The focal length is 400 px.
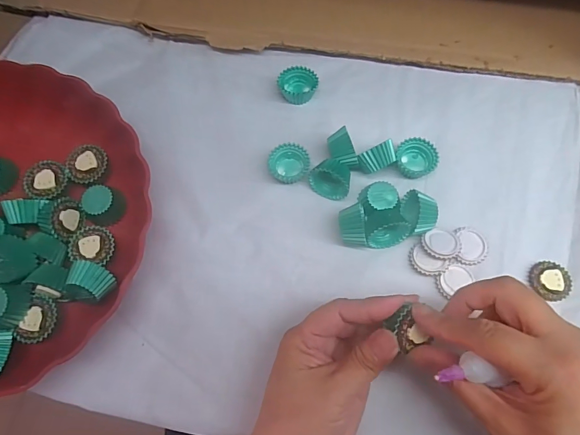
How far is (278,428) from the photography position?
231 mm

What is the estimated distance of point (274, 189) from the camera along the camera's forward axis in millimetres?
328

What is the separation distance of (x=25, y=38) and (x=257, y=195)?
264 mm

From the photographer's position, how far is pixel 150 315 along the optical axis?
0.292 metres

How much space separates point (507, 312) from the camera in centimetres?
21.1

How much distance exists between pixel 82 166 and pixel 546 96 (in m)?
0.394

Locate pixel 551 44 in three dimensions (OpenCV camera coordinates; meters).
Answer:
(0.235, -0.155, 0.355)

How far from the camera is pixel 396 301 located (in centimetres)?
24.1

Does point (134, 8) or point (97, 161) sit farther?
point (134, 8)

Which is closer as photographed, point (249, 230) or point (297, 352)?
point (297, 352)

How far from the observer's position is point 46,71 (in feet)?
1.001

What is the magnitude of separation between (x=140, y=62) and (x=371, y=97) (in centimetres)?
21.1

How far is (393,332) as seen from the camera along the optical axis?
0.759 feet

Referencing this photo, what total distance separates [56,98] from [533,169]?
1.285 feet

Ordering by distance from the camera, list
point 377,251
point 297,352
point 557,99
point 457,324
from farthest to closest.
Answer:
point 557,99
point 377,251
point 297,352
point 457,324

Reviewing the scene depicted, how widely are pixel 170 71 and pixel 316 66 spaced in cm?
13.1

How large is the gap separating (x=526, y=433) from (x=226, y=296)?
198mm

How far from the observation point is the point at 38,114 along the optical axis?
1.092 feet

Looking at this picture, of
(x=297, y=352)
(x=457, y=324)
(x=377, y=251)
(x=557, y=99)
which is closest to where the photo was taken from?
(x=457, y=324)

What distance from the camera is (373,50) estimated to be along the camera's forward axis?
1.172 feet

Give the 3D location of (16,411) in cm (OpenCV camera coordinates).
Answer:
(-30.2, 21.5, 43.9)

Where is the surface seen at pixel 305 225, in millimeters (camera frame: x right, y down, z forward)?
(13, 6, 316)

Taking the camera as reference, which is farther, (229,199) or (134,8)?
(134,8)
